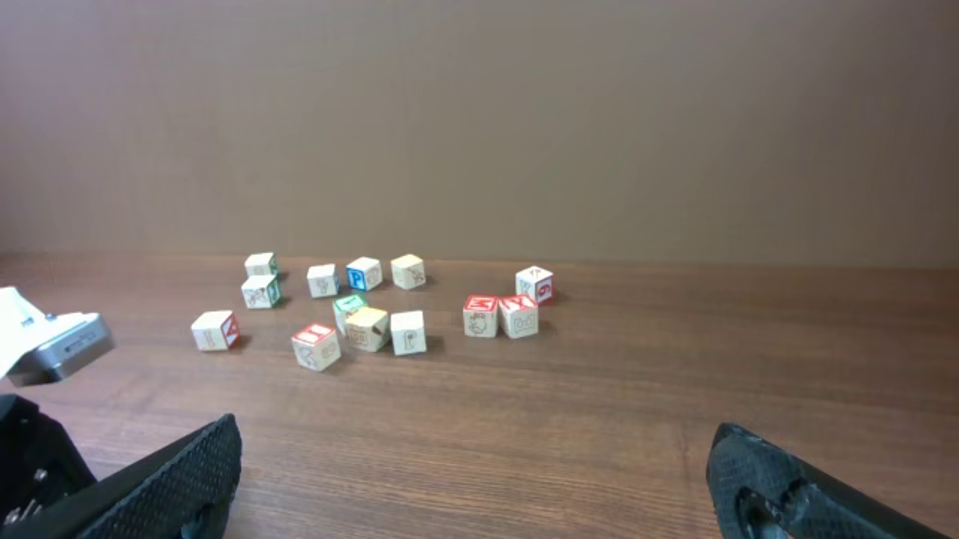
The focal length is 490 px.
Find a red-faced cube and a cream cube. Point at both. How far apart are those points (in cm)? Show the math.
Red-faced cube: pixel (315, 339), depth ≈ 44.1 cm
Cream cube: pixel (215, 328), depth ≈ 47.7 cm
Difference in the image plane ≈ 11.2 cm
Depth difference = 47.7 - 44.1 = 3.6 cm
Total distance = √(difference in the image plane² + depth difference²) = √(11.2² + 3.6²) = 11.8 cm
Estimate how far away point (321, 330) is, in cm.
45.0
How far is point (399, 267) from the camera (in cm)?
57.9
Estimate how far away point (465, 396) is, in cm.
39.8
